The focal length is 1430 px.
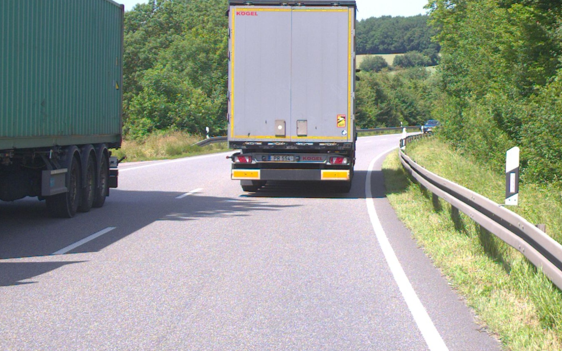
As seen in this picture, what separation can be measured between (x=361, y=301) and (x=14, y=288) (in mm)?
3213

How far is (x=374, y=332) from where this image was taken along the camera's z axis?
10.6 m

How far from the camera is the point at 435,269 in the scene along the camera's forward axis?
15.0 meters

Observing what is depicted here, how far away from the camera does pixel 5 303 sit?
39.7 feet

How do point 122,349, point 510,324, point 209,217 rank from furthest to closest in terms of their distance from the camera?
point 209,217
point 510,324
point 122,349

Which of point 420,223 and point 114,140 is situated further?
point 114,140

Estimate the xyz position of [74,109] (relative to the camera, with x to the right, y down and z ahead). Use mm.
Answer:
(-3071, -983, 21393)

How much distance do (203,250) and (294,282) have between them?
11.2 ft

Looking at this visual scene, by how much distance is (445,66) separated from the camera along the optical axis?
57.3m

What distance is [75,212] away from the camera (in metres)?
23.4

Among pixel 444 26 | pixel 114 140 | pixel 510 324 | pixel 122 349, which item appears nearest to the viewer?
pixel 122 349

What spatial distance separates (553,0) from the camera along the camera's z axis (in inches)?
1433

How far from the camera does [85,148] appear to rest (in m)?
22.4

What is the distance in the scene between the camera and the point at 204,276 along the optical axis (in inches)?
561

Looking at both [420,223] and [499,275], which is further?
[420,223]

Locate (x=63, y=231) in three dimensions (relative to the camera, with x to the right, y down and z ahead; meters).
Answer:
(-2.95, 0.75, 19.56)

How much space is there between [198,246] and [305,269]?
3.03 m

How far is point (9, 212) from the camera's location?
17817 millimetres

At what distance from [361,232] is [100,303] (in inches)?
330

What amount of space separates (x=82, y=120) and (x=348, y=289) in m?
9.86

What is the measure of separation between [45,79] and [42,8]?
98 centimetres

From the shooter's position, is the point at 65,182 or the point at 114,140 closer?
the point at 65,182

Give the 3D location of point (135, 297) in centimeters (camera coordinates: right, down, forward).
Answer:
(-129, 107, 1274)
